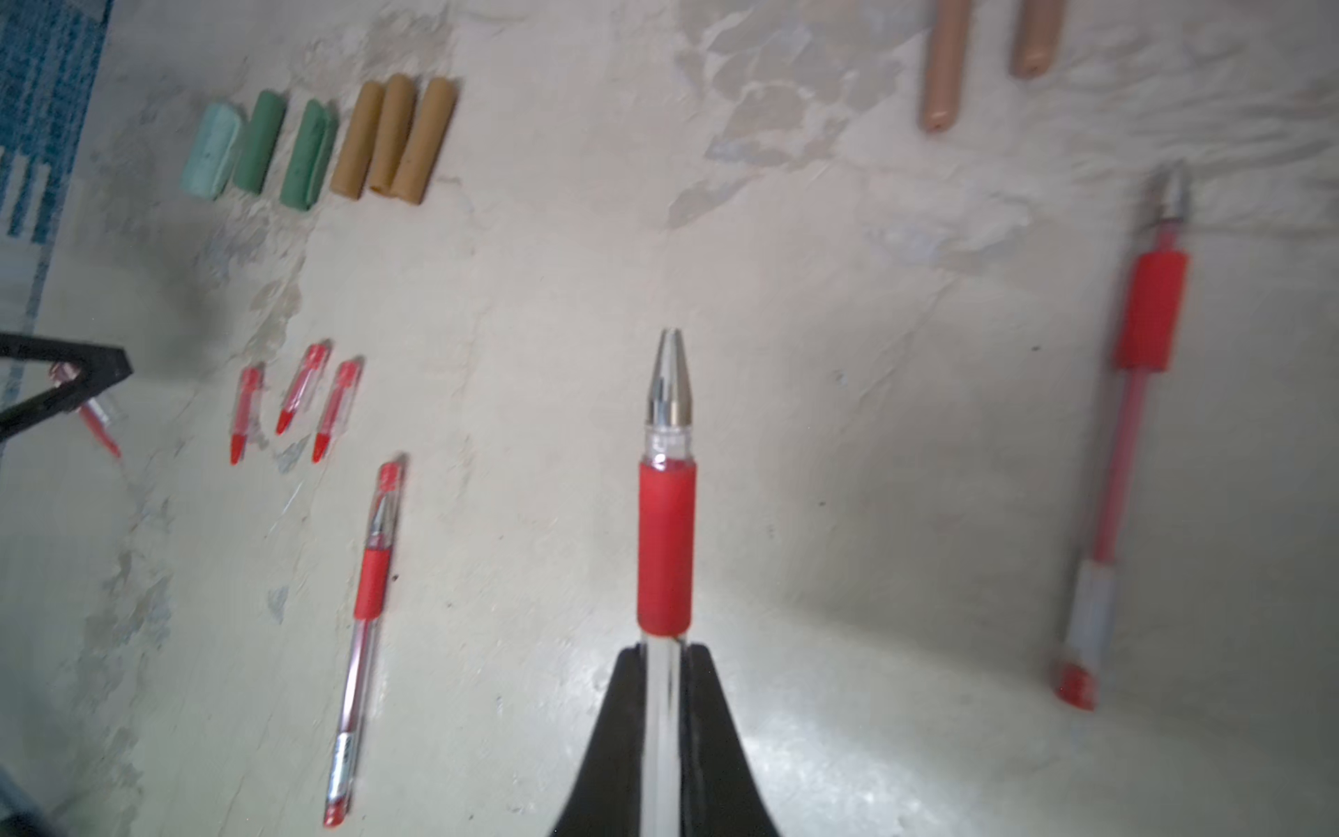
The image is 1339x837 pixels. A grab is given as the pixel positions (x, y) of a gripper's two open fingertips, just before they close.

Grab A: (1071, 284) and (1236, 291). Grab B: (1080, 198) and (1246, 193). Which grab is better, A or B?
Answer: A

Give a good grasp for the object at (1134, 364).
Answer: [[1075, 289], [1228, 301]]

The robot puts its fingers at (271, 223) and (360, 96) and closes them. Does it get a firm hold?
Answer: No

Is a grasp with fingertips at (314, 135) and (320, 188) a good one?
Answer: No

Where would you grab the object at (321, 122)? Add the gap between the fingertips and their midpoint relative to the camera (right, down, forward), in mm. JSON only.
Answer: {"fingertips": [[298, 223], [335, 100]], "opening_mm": 70, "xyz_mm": [-199, -136, 272]}

